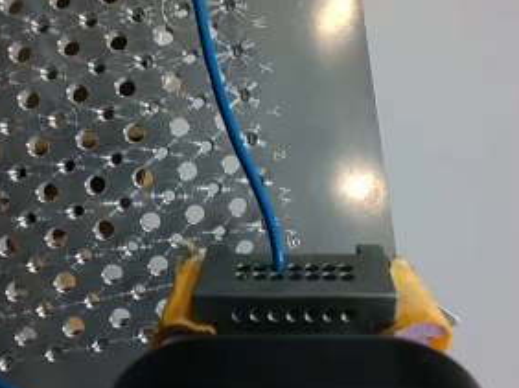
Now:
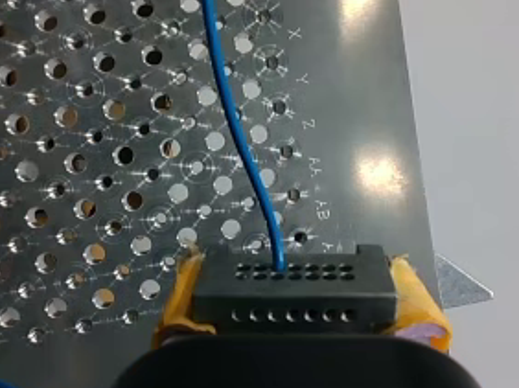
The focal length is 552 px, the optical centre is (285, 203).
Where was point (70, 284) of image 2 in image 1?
[41, 312]
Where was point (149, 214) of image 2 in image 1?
[121, 243]
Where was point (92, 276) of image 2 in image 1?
[63, 304]
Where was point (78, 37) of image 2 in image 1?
[51, 69]
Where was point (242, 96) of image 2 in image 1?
[214, 127]
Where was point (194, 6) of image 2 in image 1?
[167, 39]
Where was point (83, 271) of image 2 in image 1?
[54, 299]
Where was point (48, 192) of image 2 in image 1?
[19, 221]
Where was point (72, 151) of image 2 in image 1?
[44, 181]
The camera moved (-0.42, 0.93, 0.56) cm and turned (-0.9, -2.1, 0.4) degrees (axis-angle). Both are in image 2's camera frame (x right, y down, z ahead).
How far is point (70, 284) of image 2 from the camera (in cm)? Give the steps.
In image 1: (41, 312)
Lens distortion: small
Corrected for the turn = (41, 312) rotated by (0.9, 2.1, -0.4) degrees = (66, 303)
Disparity in y = 303 - 284 = 19 px
Pixels from centre = 303 - 203 = 100 px
Depth = (focal length * move down - pixels from centre * move ahead) / disparity = (552 * 0.93 - 100 * 0.56) / 19 = (513.36 - 56) / 19 = 457.36 / 19 = 24.1 cm
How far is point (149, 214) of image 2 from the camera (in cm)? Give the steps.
In image 1: (121, 243)
Lens distortion: small
Corrected for the turn = (121, 243) rotated by (0.9, 2.1, -0.4) degrees = (143, 235)
Disparity in y = 235 - 214 = 21 px
Pixels from centre = 235 - 203 = 32 px
Depth = (focal length * move down - pixels from centre * move ahead) / disparity = (552 * 0.93 - 32 * 0.56) / 21 = (513.36 - 17.92) / 21 = 495.44 / 21 = 23.6 cm
